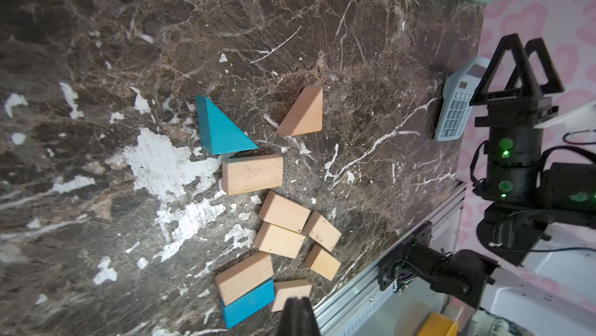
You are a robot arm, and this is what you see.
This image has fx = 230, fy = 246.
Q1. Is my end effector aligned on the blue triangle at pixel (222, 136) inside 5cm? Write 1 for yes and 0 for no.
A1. 0

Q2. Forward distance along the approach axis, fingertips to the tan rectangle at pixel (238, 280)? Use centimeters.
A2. I'd say 10.9cm.

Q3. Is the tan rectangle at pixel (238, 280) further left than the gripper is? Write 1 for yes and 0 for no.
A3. 1

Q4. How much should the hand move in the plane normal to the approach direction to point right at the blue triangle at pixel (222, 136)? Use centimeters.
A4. Shift 5.9cm left and 3.4cm up.

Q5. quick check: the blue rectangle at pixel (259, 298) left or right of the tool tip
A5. Hmm, left.

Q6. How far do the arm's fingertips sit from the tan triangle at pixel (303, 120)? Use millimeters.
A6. About 164mm from the tan triangle at pixel (303, 120).

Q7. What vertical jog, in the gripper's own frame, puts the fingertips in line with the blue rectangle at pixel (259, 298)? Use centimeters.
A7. Shift 14.6cm down.

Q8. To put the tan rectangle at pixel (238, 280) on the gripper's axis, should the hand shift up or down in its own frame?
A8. Move the gripper down.

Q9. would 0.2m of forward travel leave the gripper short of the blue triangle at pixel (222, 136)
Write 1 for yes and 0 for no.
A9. 0

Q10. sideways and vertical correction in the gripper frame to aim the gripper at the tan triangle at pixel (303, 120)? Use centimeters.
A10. It's 0.4cm right and 3.4cm up in the gripper's frame.

